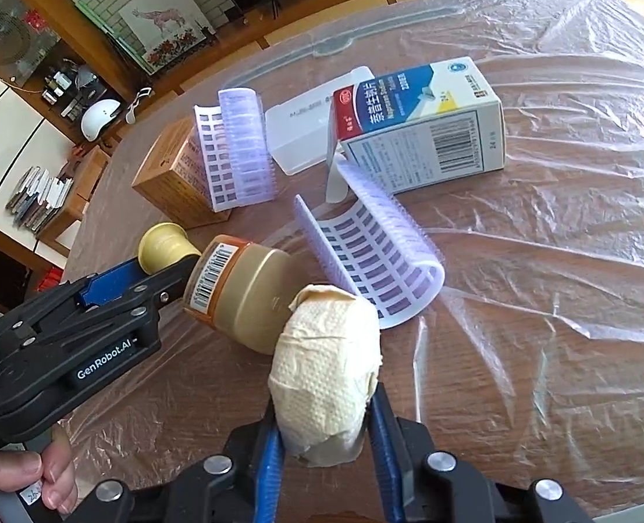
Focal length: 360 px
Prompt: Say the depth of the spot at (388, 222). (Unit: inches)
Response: 5.4 in, roughly.

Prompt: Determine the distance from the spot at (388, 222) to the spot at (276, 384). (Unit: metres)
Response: Roughly 0.078 m in a straight line.

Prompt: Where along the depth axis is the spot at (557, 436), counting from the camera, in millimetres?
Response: Roughly 99 mm from the viewpoint.

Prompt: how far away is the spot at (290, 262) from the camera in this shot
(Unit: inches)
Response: 6.1 in, roughly.

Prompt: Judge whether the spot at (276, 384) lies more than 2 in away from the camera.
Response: yes

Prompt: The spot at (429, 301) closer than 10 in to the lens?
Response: yes

